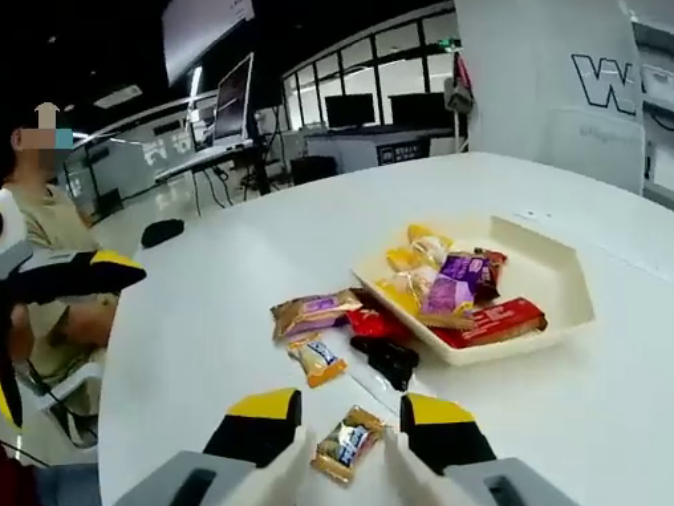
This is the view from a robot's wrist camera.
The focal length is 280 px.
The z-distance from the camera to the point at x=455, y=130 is 232.3 cm.
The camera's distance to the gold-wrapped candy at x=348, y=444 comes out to 12.4 cm.
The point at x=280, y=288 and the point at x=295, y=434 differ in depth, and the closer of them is the point at x=295, y=434.
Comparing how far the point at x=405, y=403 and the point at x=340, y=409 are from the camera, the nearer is the point at x=405, y=403.
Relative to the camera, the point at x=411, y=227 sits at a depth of 30.2 cm.
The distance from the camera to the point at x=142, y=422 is 14.0 cm.
